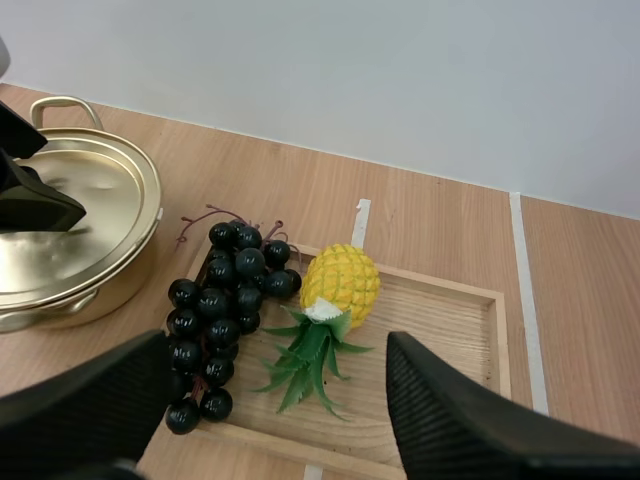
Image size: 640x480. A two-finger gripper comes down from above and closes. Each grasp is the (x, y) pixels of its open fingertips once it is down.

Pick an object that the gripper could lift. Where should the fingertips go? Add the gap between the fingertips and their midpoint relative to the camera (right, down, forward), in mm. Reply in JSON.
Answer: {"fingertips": [[291, 277], [354, 355]], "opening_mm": 77, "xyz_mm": [-1, 52, 288]}

